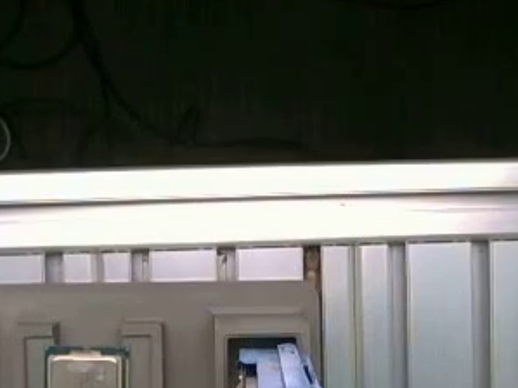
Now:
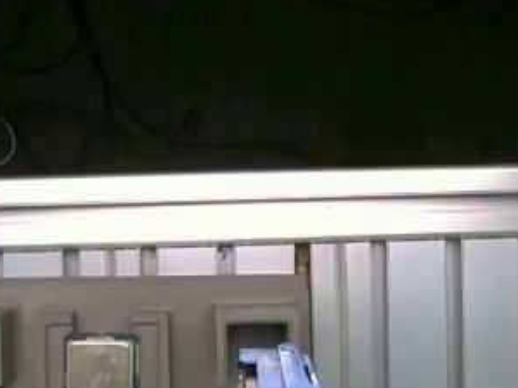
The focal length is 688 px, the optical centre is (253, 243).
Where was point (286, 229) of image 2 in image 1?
[294, 230]
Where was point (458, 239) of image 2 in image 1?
[485, 241]
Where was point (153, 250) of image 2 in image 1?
[145, 253]
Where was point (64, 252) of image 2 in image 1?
[47, 255]
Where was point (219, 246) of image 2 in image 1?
[218, 249]
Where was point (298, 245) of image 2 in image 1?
[307, 247]
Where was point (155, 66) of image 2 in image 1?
[154, 61]
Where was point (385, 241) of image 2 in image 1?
[404, 243]
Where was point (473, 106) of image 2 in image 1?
[483, 102]
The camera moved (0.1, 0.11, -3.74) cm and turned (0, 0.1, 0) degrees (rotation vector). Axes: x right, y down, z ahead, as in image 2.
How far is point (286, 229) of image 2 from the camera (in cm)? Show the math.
In image 1: (294, 230)
Lens distortion: small
Corrected for the turn = (294, 230) rotated by (0, -0.1, 0) degrees = (293, 230)
Disparity in x = 293 − 286 = 7 px, too small to triangulate
Depth by eye ≈ 35.8 cm
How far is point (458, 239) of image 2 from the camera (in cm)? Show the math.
In image 1: (485, 241)
Lens distortion: small
Corrected for the turn = (485, 241) rotated by (0, -0.1, 0) degrees = (484, 241)
Disparity in x = 484 − 458 = 26 px
Pixels from centre = 484 − 253 = 231 px
Depth = (focal length × move right − pixels from centre × move ahead) ÷ disparity = (688 × 0.1 − 231 × (-3.74)) ÷ 26 = (68.8 − (-863.94)) ÷ 26 = 932.74 ÷ 26 = 35.9 cm
